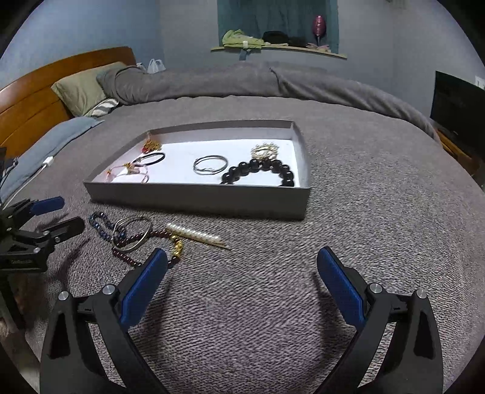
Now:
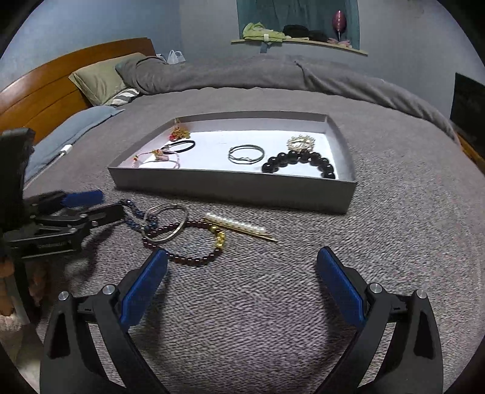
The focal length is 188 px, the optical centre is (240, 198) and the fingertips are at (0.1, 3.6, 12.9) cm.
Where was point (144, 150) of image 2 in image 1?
[118, 163]
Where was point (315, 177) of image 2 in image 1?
[270, 186]
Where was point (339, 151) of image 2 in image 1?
[301, 157]
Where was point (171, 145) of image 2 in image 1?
[142, 158]
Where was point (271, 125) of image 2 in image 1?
[238, 134]
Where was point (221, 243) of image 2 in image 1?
[178, 251]
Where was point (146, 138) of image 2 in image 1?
[119, 152]
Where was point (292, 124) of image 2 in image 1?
[259, 132]
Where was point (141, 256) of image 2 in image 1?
[110, 264]
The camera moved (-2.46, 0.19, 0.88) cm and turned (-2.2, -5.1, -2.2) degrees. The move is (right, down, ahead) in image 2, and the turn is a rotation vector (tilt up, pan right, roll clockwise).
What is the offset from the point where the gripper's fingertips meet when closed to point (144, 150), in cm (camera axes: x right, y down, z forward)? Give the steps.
Same point in image 1: (118, 163)
Lens distortion: too large to triangulate
Estimated depth ≈ 27.3 cm
Right of the camera ≈ -15.9 cm
Down from the camera ≈ -7.9 cm
From the fingertips = (right, down, depth) - fingertips = (-15.9, -7.9, 27.3) - (0.1, 3.6, 12.9) = (-16.0, -11.5, 14.4) cm
Between the fingers? no
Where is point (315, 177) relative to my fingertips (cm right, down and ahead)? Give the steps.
Same point in image 1: (270, 186)
Lens distortion: too large to triangulate
Estimated depth ≈ 13.8 cm
Right of the camera ≈ 5.8 cm
Down from the camera ≈ -1.6 cm
From the fingertips = (right, down, depth) - fingertips = (5.8, -1.6, 13.8) - (0.1, 3.6, 12.9) = (5.7, -5.2, 0.9) cm
Between the fingers? no
